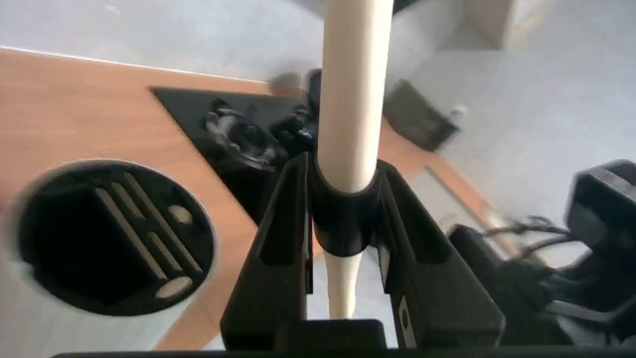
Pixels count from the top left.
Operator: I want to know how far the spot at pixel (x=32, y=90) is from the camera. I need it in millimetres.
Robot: 476 millimetres.
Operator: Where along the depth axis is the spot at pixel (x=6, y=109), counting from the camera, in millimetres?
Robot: I'd say 446 millimetres.
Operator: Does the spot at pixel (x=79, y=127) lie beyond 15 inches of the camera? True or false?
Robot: True.
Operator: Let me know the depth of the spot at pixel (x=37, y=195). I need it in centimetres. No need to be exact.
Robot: Approximately 22 centimetres.
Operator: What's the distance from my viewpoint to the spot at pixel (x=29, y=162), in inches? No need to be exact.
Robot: 17 inches.
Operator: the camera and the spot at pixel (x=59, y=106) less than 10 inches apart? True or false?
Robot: False.
